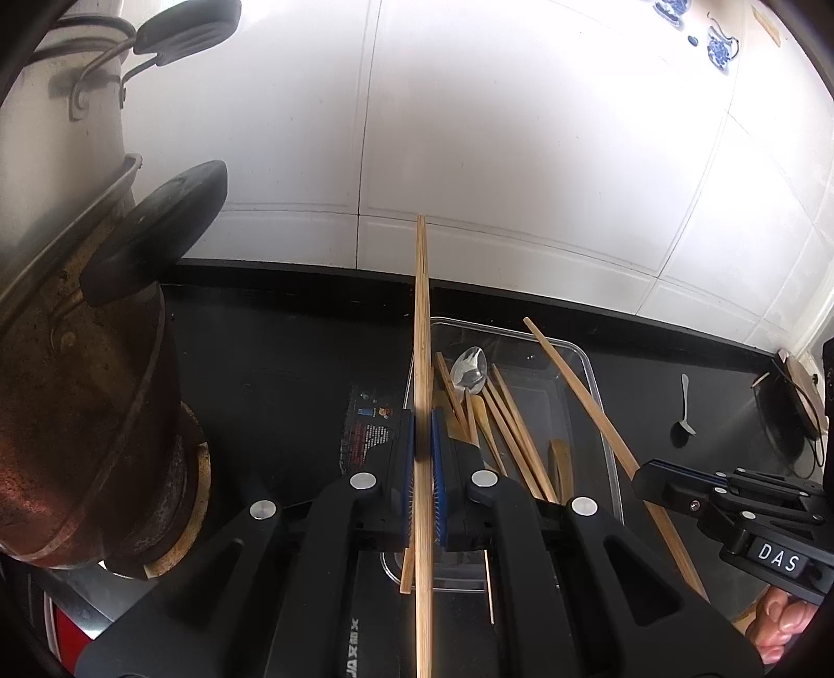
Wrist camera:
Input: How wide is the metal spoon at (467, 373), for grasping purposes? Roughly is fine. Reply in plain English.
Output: I'd put it at 4 centimeters.
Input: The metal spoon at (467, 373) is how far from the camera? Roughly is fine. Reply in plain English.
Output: 33 centimeters from the camera.
